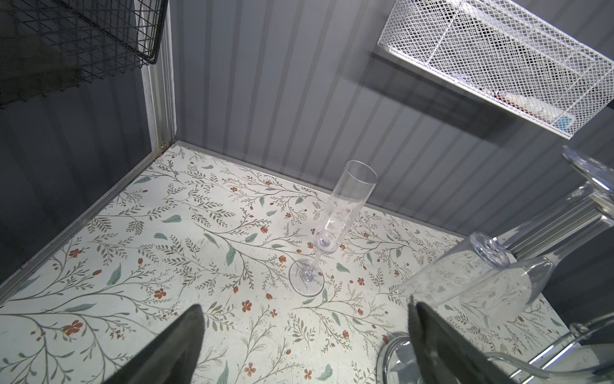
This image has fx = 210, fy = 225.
viewer distance to the surface at (229,155)	62.8 cm.
which nearer the surface at (99,334) or the surface at (379,125)	The surface at (99,334).
the surface at (545,154) camera depth	55.2 cm.
spatial distance the surface at (356,141) to the surface at (229,155)	36.3 cm.
the surface at (99,334) to the surface at (530,208) straight line	103.5 cm.
the surface at (406,313) depth	43.4 cm.
